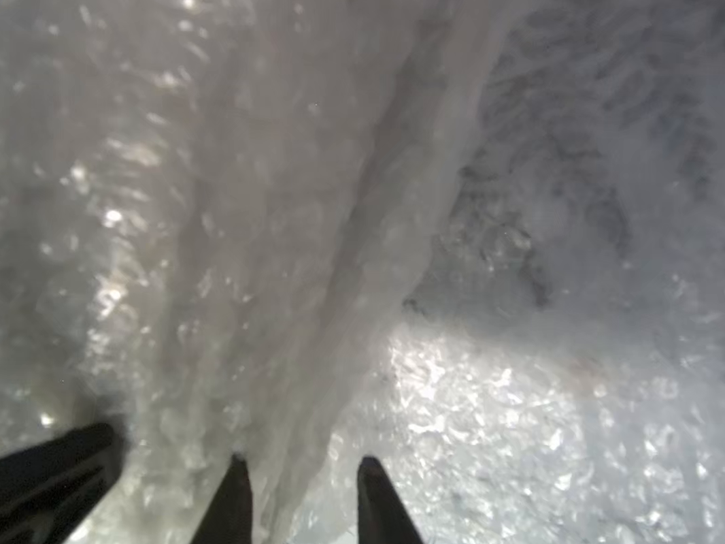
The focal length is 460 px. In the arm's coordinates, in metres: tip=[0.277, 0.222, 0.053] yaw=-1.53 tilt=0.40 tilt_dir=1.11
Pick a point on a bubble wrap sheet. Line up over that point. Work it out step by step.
Bubble wrap sheet: at (643, 398)
Spot straight below the gripper: (349, 377)
Error right in the picture: about 0.069 m
Error up in the picture: about 0.009 m (as if seen from straight overhead; perspective puts the point's pixel below the landing spot)
Picture right, in the arm's axes = (cos(yaw), sin(yaw)) = (cos(-1.53), sin(-1.53)) = (0.041, -0.999)
Picture up, in the arm's axes = (-sin(yaw), cos(yaw)) = (0.999, 0.041)
Move = error right * picture right + error up * picture up = 0.069 * (0.041, -0.999) + 0.009 * (0.999, 0.041) = (0.012, -0.069) m
New position = tip + move = (0.277, 0.222) + (0.012, -0.069) = (0.289, 0.153) m
Distance to move = sqrt(0.012^2 + (-0.069)^2) = 0.070 m
Lined up already (within 0.02 m)? 0.070 >= 0.02, so no
